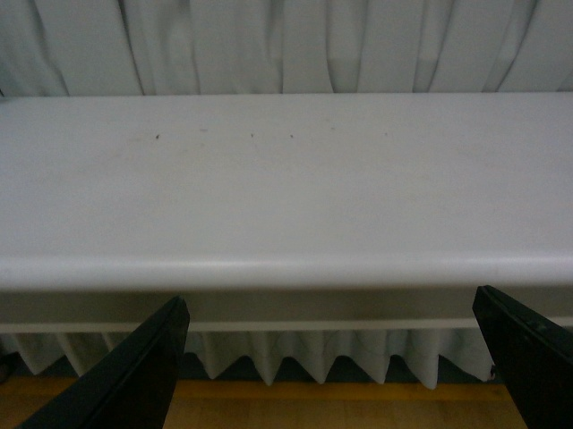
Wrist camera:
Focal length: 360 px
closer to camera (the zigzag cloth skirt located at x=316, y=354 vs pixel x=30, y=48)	Pixel x=30, y=48.
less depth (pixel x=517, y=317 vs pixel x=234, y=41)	Pixel x=517, y=317.
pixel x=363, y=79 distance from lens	0.573 meters.
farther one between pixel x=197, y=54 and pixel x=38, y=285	Pixel x=197, y=54.
